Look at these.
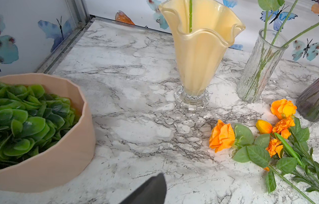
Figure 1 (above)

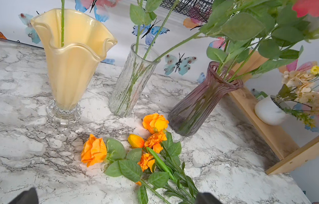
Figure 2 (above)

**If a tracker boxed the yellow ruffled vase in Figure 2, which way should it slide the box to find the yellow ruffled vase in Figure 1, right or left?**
right

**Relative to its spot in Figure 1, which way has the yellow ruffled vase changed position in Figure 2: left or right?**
left

